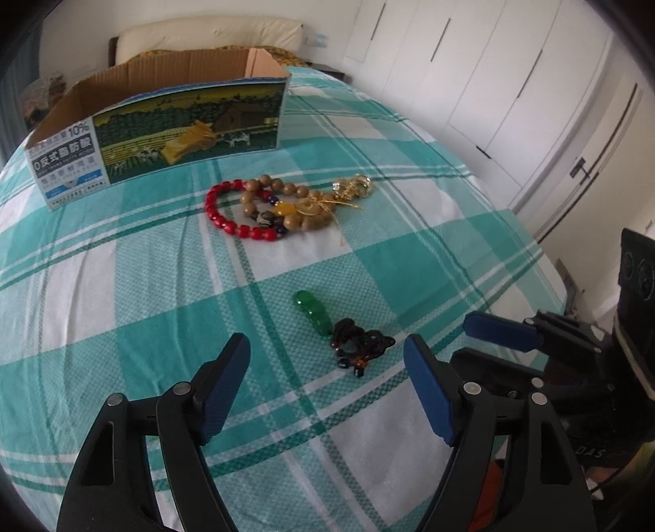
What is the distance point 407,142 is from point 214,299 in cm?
37.6

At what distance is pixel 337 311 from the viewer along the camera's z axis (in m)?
0.160

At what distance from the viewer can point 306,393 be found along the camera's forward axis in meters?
0.126

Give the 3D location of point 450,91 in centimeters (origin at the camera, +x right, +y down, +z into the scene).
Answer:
(97.6, -140.6, 142.5)

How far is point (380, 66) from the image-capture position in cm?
181.8

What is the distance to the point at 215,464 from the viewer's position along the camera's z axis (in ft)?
0.298

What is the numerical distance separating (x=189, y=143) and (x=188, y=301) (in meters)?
0.158

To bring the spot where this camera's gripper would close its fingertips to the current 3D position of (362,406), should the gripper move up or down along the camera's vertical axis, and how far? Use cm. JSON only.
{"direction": "down", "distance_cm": 4.2}

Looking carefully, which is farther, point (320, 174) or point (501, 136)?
point (501, 136)

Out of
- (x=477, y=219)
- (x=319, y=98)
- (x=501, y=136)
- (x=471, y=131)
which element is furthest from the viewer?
(x=471, y=131)

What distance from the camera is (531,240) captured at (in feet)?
0.996

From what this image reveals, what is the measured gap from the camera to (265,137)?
0.769 feet

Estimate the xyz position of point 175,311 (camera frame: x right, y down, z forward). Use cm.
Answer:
(-9.1, 2.4, 13.2)

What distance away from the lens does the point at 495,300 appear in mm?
203

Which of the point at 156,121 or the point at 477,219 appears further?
the point at 477,219

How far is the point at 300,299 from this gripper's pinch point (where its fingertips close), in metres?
0.033

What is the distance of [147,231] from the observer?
0.158 metres

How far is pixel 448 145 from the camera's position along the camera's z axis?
65.36 inches

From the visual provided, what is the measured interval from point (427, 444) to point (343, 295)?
0.114 m

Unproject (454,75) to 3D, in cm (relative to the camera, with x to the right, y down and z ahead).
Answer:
(99.5, -151.0, 131.7)

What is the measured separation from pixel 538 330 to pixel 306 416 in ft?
0.508

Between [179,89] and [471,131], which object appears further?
[471,131]

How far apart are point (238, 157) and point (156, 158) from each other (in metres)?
0.086

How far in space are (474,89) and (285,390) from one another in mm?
2121

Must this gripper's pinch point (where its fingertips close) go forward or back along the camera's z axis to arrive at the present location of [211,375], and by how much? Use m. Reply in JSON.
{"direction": "back", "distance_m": 0.051}

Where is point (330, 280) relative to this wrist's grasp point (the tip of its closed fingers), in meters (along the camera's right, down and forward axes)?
(0.004, -0.028, 0.042)

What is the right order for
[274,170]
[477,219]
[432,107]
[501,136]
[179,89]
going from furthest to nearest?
[432,107] → [501,136] → [477,219] → [274,170] → [179,89]
